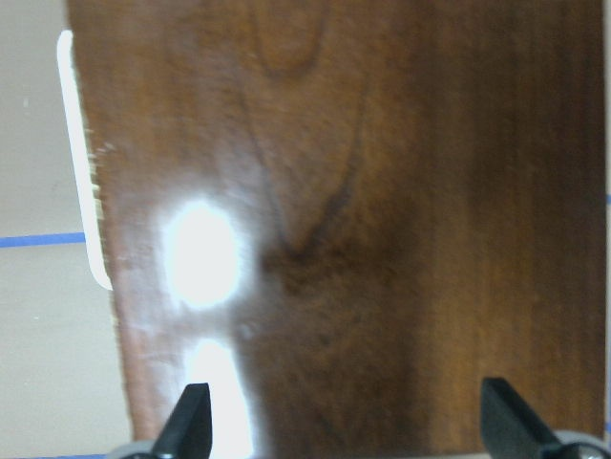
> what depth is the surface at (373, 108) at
Approx. 8.4 inches.
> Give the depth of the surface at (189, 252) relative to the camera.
Approx. 8.9 inches.
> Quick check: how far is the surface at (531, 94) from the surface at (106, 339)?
Approx. 17.1 inches.
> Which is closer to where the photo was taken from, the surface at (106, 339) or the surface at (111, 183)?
The surface at (111, 183).
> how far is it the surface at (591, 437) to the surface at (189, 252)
Approx. 9.0 inches.
